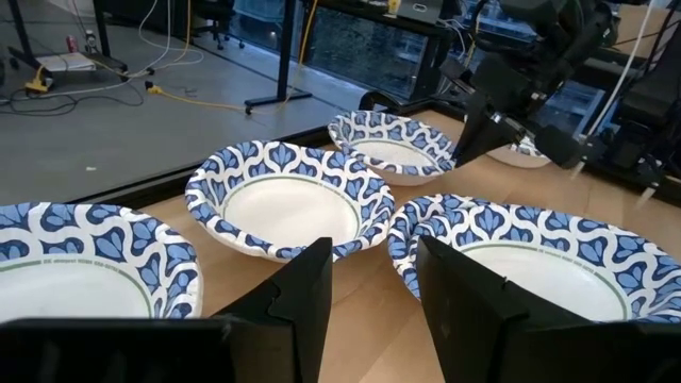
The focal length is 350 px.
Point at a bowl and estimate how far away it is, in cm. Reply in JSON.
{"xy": [278, 195], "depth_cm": 36.2}
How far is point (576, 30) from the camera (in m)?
0.323
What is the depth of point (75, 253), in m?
0.233
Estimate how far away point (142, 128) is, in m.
2.052
